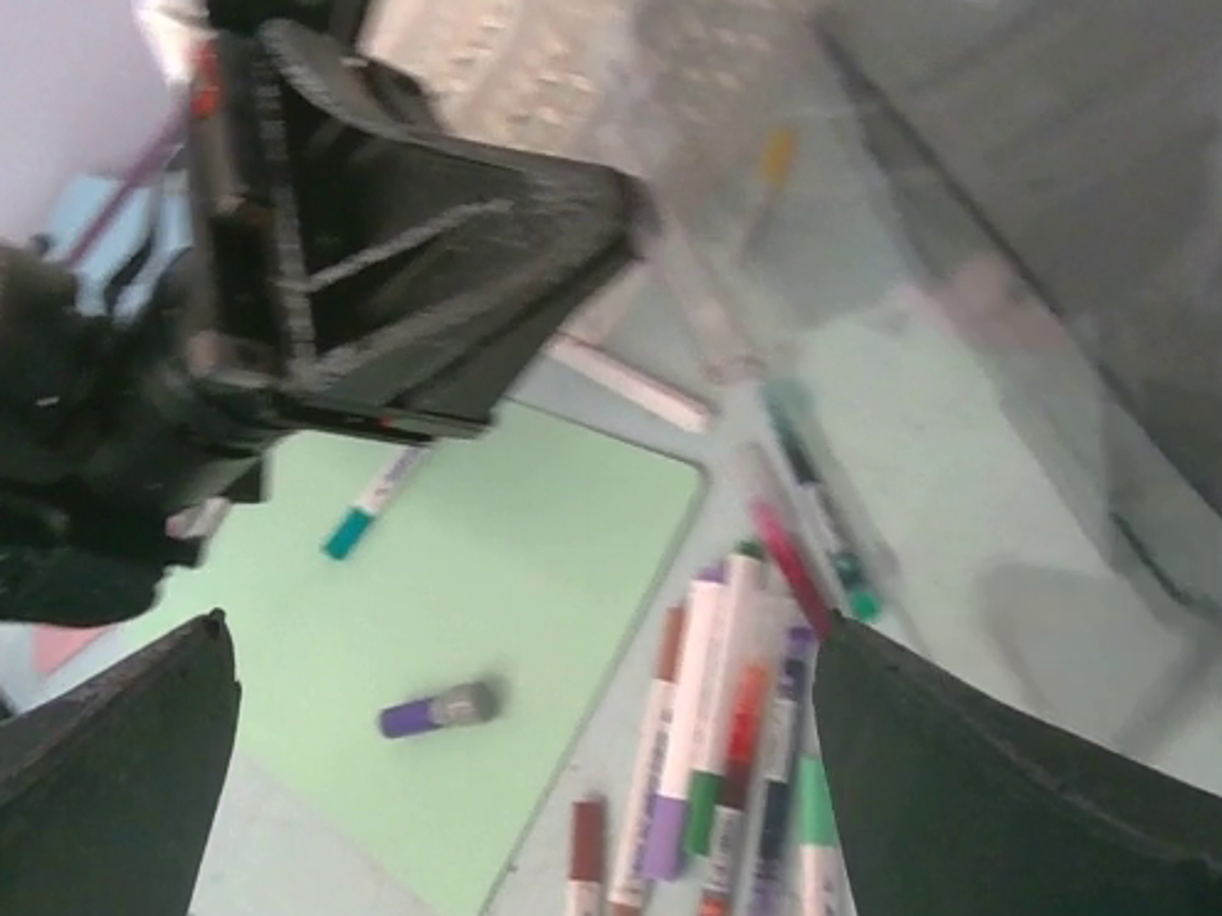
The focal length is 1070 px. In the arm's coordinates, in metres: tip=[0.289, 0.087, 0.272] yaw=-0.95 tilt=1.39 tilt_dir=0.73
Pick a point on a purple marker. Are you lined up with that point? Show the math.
Purple marker: at (462, 704)
Going straight down, the gripper lands at: (948, 868)
Error right in the picture ≈ -0.189 m
Error up in the picture ≈ 0.082 m
Picture right, in the arm's axes = (cos(yaw), sin(yaw)) = (cos(-0.95), sin(-0.95)) = (0.582, -0.813)
Picture up, in the arm's axes = (-sin(yaw), cos(yaw)) = (0.813, 0.582)
Move = error right × picture right + error up × picture up = -0.189 × (0.582, -0.813) + 0.082 × (0.813, 0.582) = (-0.043, 0.201) m
Target = tip + move = (0.289, 0.087) + (-0.043, 0.201) = (0.246, 0.288) m
Distance to move = √((-0.043)² + 0.201²) = 0.206 m
Lined up (within 0.02 m)? 0.206 ≥ 0.02, so no
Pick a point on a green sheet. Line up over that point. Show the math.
Green sheet: at (492, 586)
Going straight down, the gripper lands at: (948, 868)
Error right in the picture ≈ -0.182 m
Error up in the picture ≈ 0.141 m
Picture right, in the arm's axes = (cos(yaw), sin(yaw)) = (cos(-0.95), sin(-0.95)) = (0.582, -0.813)
Picture up, in the arm's axes = (-sin(yaw), cos(yaw)) = (0.813, 0.582)
Move = error right × picture right + error up × picture up = -0.182 × (0.582, -0.813) + 0.141 × (0.813, 0.582) = (0.009, 0.230) m
Target = tip + move = (0.289, 0.087) + (0.009, 0.230) = (0.298, 0.317) m
Distance to move = √(0.009² + 0.230²) = 0.230 m
Lined up to begin with (within 0.02 m)? 0.230 ≥ 0.02, so no
